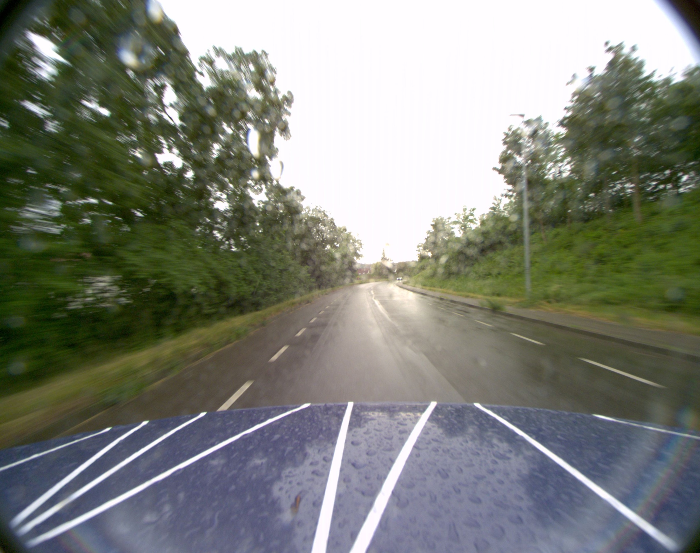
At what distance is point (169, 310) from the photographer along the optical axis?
20.9 ft

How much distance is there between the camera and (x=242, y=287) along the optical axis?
848cm

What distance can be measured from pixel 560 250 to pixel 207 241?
1827 cm

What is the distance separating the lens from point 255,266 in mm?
9791

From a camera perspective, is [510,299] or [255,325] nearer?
[255,325]

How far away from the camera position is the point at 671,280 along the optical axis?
708cm

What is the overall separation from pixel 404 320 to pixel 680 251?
344 inches

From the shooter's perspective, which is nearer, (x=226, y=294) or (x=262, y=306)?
(x=226, y=294)

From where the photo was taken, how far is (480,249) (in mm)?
23937

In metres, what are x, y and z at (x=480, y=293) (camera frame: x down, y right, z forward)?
(0.91, 8.50, 16.21)

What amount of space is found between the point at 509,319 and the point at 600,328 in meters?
2.37

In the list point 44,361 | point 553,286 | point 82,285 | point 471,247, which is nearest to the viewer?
point 44,361

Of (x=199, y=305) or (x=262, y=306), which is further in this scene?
(x=262, y=306)

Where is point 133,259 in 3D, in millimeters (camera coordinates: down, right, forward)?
(-390, -4365, 4930)

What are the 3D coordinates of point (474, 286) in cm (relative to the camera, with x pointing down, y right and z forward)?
(56, 933, 1866)

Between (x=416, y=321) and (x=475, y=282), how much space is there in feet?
44.5

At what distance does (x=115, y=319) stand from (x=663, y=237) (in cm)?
1703

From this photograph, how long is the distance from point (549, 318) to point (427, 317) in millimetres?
4075

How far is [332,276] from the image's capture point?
29.2 metres

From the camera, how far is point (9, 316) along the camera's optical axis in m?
2.93

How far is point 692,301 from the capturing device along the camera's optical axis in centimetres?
616

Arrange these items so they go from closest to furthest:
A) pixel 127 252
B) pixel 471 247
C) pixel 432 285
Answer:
1. pixel 127 252
2. pixel 471 247
3. pixel 432 285

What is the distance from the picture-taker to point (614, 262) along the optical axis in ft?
32.8
